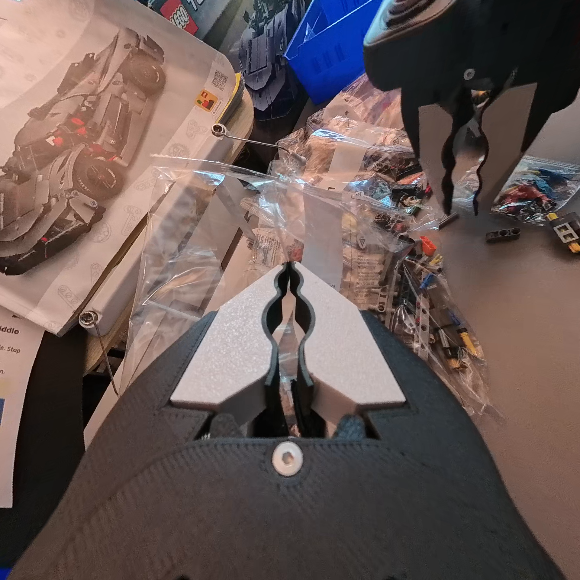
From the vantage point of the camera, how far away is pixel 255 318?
0.300 feet

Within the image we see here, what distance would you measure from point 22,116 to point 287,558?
32.2 centimetres

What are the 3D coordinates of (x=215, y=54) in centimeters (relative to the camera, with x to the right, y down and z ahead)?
(-6.6, -20.9, 21.6)

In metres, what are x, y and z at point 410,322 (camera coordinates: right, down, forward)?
(0.105, 0.028, 0.211)

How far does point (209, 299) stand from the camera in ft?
1.211

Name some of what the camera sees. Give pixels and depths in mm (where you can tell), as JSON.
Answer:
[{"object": "clear plastic bag", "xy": [194, 251]}, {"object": "instruction booklet", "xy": [78, 141], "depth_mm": 201}, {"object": "blue bin", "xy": [326, 53], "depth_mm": 418}]

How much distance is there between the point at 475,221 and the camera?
0.240 meters

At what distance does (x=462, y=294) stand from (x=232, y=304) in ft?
0.708

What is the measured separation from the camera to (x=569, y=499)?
0.471ft

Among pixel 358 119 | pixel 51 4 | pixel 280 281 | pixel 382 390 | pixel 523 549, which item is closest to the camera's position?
pixel 523 549

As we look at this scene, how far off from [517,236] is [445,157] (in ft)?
0.306

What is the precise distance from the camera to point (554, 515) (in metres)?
0.144

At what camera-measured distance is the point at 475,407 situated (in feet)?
0.597

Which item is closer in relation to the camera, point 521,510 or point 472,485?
point 472,485

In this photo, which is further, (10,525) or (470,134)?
(470,134)

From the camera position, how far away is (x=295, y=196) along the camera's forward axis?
0.818ft

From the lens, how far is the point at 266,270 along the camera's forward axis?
33.0 centimetres

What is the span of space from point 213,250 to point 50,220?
28.3 cm
